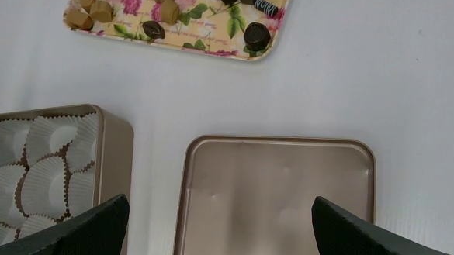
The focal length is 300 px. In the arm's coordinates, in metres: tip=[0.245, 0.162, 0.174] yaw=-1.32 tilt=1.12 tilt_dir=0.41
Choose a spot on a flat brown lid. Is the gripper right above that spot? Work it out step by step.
Flat brown lid: pixel (278, 239)
Spot straight below the gripper: (270, 221)
Gap right in the picture ≈ 0.006 m
Gap up in the picture ≈ -0.017 m
Picture right, in the arm's axes = (cos(yaw), sin(yaw)) = (cos(-1.32), sin(-1.32)) = (0.248, -0.969)
Picture up, in the arm's axes = (-sin(yaw), cos(yaw)) = (0.969, 0.248)
Move = gap right * picture right + gap up * picture up = 0.006 * (0.248, -0.969) + (-0.017) * (0.969, 0.248) = (-0.015, -0.010) m
New position = tip + move = (0.245, 0.162) + (-0.015, -0.010) = (0.230, 0.152) m
Length of the move = sqrt((-0.015)^2 + (-0.010)^2) = 0.018 m
Lined up (within 0.02 m)? 0.018 < 0.02, so yes
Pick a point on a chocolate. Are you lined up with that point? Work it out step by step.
Chocolate: pixel (256, 36)
Spot straight below the gripper: (270, 221)
Gap right in the picture ≈ -0.007 m
Gap up in the picture ≈ 0.192 m
Picture right, in the arm's axes = (cos(yaw), sin(yaw)) = (cos(-1.32), sin(-1.32)) = (0.248, -0.969)
Picture up, in the arm's axes = (-sin(yaw), cos(yaw)) = (0.969, 0.248)
Move = gap right * picture right + gap up * picture up = -0.007 * (0.248, -0.969) + 0.192 * (0.969, 0.248) = (0.184, 0.054) m
New position = tip + move = (0.245, 0.162) + (0.184, 0.054) = (0.429, 0.216) m
Length of the move = sqrt(0.184^2 + 0.054^2) = 0.192 m
Lined up (within 0.02 m)? 0.192 >= 0.02, so no
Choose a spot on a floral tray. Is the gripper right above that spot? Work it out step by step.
Floral tray: pixel (192, 39)
Spot straight below the gripper: (270, 221)
Gap right in the picture ≈ -0.084 m
Gap up in the picture ≈ 0.211 m
Picture right, in the arm's axes = (cos(yaw), sin(yaw)) = (cos(-1.32), sin(-1.32)) = (0.248, -0.969)
Picture up, in the arm's axes = (-sin(yaw), cos(yaw)) = (0.969, 0.248)
Move = gap right * picture right + gap up * picture up = -0.084 * (0.248, -0.969) + 0.211 * (0.969, 0.248) = (0.184, 0.134) m
New position = tip + move = (0.245, 0.162) + (0.184, 0.134) = (0.429, 0.296) m
Length of the move = sqrt(0.184^2 + 0.134^2) = 0.228 m
Lined up (within 0.02 m)? 0.228 >= 0.02, so no
